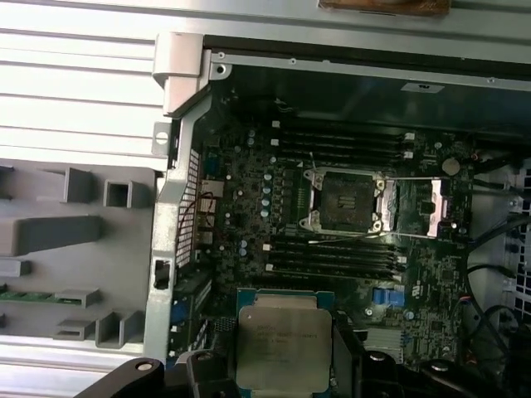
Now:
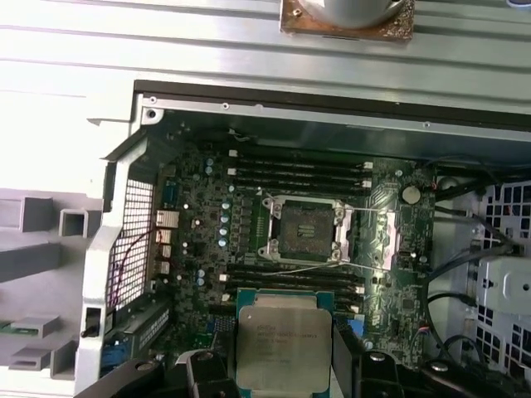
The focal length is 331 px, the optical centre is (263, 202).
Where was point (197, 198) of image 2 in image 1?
[239, 170]
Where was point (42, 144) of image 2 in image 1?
[81, 118]
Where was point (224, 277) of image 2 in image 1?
[267, 247]
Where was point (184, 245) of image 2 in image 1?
[227, 215]
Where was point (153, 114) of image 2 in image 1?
[220, 70]
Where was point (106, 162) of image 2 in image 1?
[170, 119]
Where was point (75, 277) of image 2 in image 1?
[115, 248]
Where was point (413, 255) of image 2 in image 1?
[453, 226]
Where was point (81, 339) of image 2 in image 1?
[151, 291]
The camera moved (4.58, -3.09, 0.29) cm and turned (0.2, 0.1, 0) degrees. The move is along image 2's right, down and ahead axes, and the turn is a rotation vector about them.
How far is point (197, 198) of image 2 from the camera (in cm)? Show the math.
In image 1: (239, 170)
Lens distortion: small
With the camera's turn undone = (239, 170) rotated by (-0.2, -0.1, 0) degrees = (238, 171)
Parallax in x = 238 - 197 = 41 px
Pixels from centre = 238 - 263 = -25 px
Depth = (focal length · move right - pixels from centre · move ahead) / parallax = (331 · 4.58 - (-25) · 0.29) / 41 = (1515.98 - (-7.25)) / 41 = 1523.23 / 41 = 37.2 cm
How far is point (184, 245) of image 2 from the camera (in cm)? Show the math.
In image 1: (227, 215)
Lens distortion: small
With the camera's turn undone = (227, 215) rotated by (-0.2, -0.1, 0) degrees = (226, 216)
Parallax in x = 226 - 184 = 42 px
Pixels from centre = 226 - 263 = -37 px
Depth = (focal length · move right - pixels from centre · move ahead) / parallax = (331 · 4.58 - (-37) · 0.29) / 42 = (1515.98 - (-10.73)) / 42 = 1526.71 / 42 = 36.4 cm
